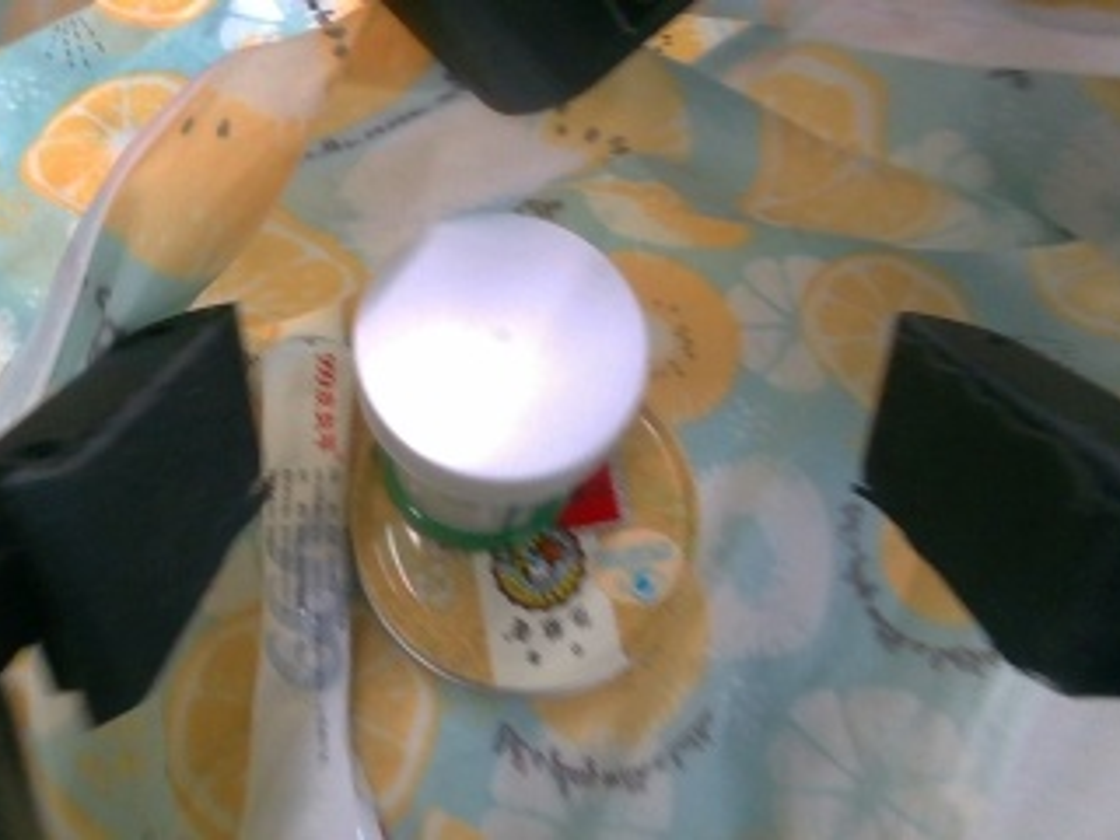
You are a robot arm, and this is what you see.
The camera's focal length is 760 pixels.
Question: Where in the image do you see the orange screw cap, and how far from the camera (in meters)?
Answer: Not found

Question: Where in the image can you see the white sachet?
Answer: x=302, y=526

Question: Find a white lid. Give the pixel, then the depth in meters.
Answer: x=502, y=358, 0.104 meters

